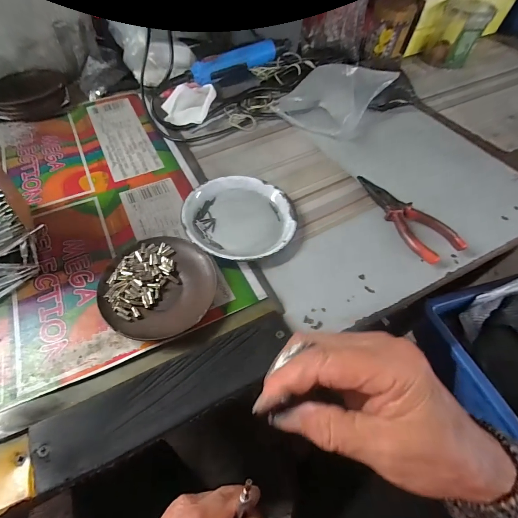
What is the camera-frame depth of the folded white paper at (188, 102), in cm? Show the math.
Edges: (161, 104), (211, 104)
Real size parallel to the image plane ≈ 8.2 cm
Apparent size = 211 - 161 = 50 px
Focal length ≈ 300 px
Depth = focal length · real size / apparent size = 300 · 8.2 / 50 = 49.2 cm
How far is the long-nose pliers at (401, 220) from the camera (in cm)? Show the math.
Edges: (357, 176), (467, 247)
Real size parallel to the image plane ≈ 16.1 cm
Apparent size = √((467 - 357)² + (247 - 176)²) = 131 px
Depth = focal length · real size / apparent size = 300 · 16.1 / 131 = 36.9 cm
